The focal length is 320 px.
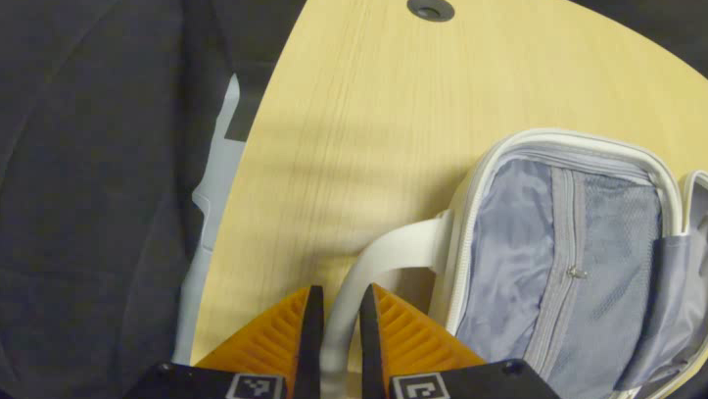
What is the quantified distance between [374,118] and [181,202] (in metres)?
0.87

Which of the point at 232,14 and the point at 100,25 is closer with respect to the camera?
the point at 100,25

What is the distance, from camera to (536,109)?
0.28 metres

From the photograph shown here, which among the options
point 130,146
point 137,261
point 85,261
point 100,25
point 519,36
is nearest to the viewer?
point 519,36

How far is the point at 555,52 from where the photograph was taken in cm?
30.7

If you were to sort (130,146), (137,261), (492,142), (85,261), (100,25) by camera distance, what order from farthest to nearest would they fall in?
(137,261), (130,146), (85,261), (100,25), (492,142)

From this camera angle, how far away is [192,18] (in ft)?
2.22

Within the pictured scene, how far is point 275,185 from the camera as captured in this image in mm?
240

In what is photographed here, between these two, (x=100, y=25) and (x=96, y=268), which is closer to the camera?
(x=100, y=25)

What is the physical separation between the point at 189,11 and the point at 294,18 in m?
0.32

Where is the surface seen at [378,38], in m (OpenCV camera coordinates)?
(0.028, -0.190, 0.289)

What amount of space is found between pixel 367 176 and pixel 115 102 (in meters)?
0.61

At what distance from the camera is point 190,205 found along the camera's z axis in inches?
39.25

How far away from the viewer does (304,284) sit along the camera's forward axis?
22.0 cm

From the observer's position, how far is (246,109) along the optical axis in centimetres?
127.6

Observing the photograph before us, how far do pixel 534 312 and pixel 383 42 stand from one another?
311 millimetres

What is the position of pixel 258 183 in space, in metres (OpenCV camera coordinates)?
(-0.076, -0.013, 0.239)

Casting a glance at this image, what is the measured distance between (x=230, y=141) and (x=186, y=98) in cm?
42.6

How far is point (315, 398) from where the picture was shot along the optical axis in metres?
0.07

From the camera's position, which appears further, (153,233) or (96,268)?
(153,233)

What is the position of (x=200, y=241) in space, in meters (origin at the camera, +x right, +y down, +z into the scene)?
(-0.564, 0.192, 1.057)

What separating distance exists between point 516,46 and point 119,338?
3.614 ft

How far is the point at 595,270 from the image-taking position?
0.603 ft
